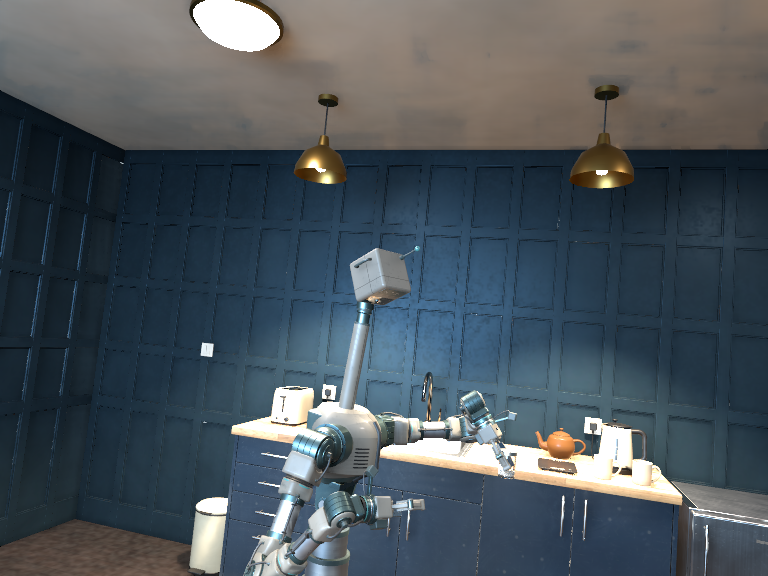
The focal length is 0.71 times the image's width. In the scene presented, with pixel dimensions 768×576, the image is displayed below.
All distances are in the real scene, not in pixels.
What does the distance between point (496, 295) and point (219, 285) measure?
1808 millimetres

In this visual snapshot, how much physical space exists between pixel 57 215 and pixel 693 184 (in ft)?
12.33

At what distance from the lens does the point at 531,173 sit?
10.546 feet

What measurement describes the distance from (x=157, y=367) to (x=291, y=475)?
100.43 inches

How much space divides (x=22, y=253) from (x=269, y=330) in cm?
151.4

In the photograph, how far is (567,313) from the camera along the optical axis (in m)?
3.07

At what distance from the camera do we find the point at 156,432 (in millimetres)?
3682

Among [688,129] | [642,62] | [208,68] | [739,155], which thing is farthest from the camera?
[739,155]

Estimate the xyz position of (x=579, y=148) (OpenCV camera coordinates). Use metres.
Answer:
(1.106, -0.789, 3.127)

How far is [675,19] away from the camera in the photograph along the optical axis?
1863 millimetres

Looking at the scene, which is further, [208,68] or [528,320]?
[528,320]

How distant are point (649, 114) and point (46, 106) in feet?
10.88

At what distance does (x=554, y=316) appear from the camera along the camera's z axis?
308.2 centimetres

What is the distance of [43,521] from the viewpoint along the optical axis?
3.54m

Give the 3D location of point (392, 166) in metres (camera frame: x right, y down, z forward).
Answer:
(0.053, -0.756, 3.441)

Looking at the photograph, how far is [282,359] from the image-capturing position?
11.464 feet

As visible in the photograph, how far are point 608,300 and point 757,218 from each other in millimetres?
850

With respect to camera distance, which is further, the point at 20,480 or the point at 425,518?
the point at 20,480

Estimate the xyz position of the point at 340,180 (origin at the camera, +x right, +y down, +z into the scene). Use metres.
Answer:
(-0.222, -0.548, 2.819)

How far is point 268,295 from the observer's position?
3.57 metres

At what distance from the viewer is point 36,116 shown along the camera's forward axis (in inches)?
129.66

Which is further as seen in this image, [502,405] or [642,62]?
[502,405]

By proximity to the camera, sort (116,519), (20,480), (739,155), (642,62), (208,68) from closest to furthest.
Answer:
1. (642,62)
2. (208,68)
3. (739,155)
4. (20,480)
5. (116,519)
